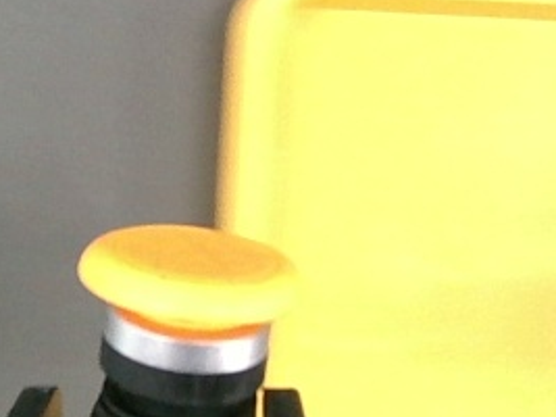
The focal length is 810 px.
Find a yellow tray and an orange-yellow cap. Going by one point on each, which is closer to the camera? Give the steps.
Yellow tray: at (488, 161), depth ≈ 43.5 cm
Orange-yellow cap: at (186, 280), depth ≈ 12.9 cm
Compare the depths: 12.9 < 43.5
Closer to the camera: orange-yellow cap
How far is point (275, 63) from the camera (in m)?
0.404
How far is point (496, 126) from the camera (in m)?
0.430
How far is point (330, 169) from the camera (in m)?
0.429
